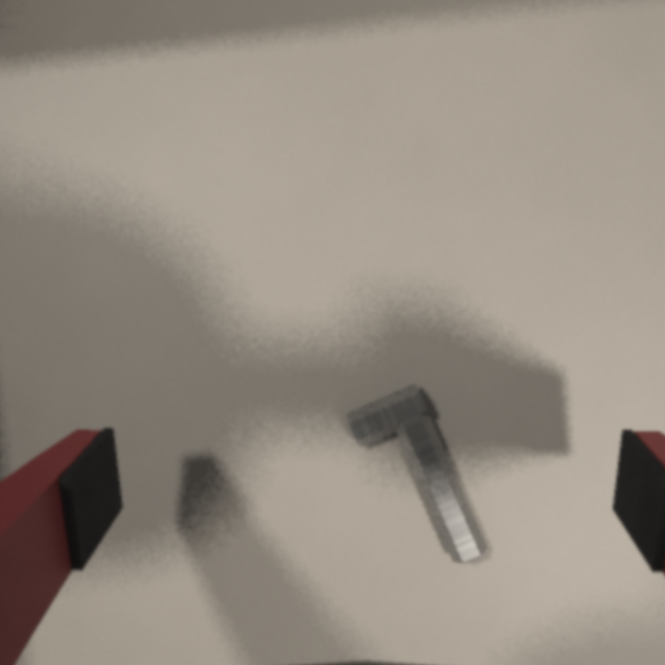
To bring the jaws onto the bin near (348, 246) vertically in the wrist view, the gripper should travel 3.7 cm up.
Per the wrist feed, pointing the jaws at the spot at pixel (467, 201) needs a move up.
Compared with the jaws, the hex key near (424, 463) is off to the right.
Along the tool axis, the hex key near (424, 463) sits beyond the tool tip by 1.7 cm.
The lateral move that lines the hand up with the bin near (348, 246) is 0.4 cm to the left.
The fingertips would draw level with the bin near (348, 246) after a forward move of 3.7 cm.
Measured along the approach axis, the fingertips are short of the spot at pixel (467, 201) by 3.9 cm.
